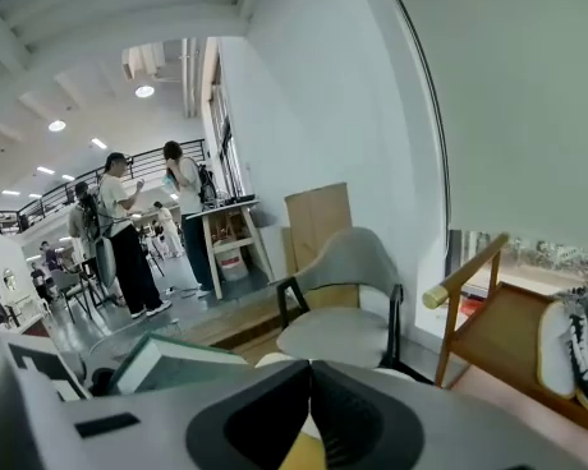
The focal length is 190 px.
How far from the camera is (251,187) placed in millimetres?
2367

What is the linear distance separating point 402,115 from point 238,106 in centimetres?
213.6

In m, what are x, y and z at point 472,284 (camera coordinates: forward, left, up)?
(0.681, -0.842, -0.201)

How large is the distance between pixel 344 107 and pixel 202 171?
1.488 m

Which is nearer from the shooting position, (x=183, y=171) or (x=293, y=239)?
(x=293, y=239)

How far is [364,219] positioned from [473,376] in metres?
0.702

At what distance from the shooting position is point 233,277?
6.715 ft

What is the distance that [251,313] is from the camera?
1.425 metres

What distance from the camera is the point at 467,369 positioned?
33.7cm

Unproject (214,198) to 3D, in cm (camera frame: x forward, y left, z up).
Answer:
(167.6, 70.4, 33.3)

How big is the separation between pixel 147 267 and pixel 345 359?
1.877 meters

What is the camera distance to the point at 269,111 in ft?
4.645

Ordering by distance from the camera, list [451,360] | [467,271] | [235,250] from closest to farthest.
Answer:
[467,271] → [451,360] → [235,250]

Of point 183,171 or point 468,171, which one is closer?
point 468,171

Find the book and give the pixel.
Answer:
(169, 362)

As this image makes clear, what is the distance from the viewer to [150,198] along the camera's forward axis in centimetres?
557.7

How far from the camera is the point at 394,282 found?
64.2 centimetres

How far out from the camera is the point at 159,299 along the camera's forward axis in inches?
63.84
